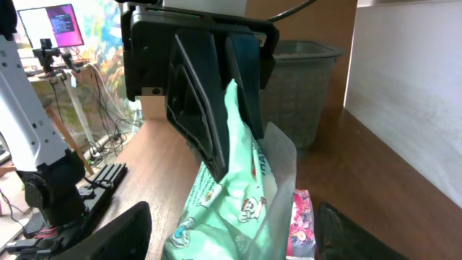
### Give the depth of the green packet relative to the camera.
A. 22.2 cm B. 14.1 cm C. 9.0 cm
C.

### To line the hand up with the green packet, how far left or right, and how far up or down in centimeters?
Left: 0.1 cm, up: 0.6 cm

